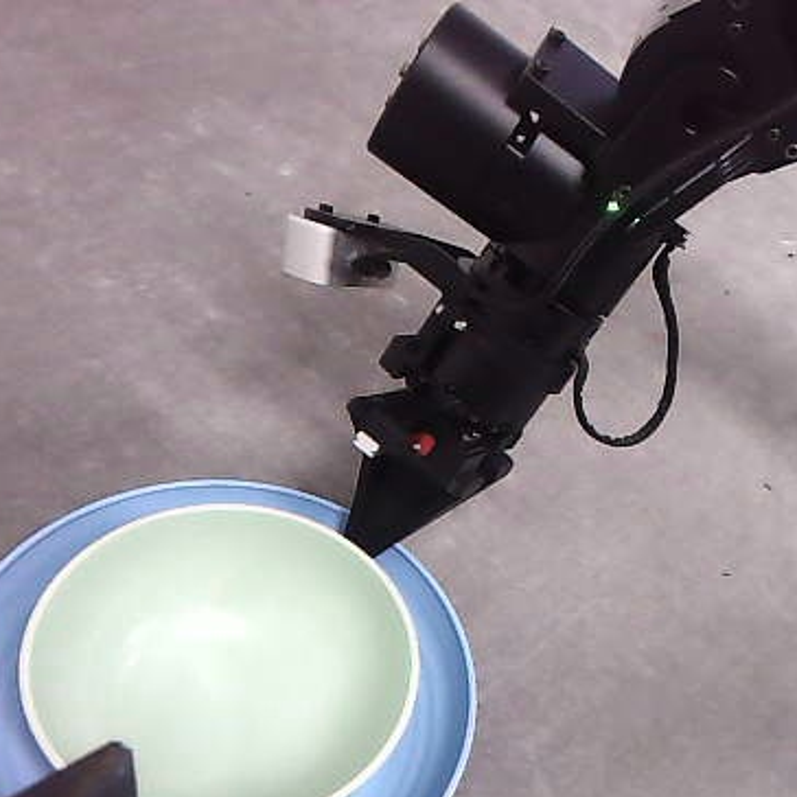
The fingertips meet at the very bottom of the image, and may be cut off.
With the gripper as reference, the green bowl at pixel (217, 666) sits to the left.
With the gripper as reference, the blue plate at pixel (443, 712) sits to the left.
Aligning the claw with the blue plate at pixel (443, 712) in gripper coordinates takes 3 centimeters to the left and 15 centimeters down.
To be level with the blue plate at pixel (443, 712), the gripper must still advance 25 centimeters.
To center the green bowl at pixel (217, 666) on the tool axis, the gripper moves 12 centimeters to the left and 13 centimeters down.
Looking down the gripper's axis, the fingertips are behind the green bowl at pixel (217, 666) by 26 centimeters.
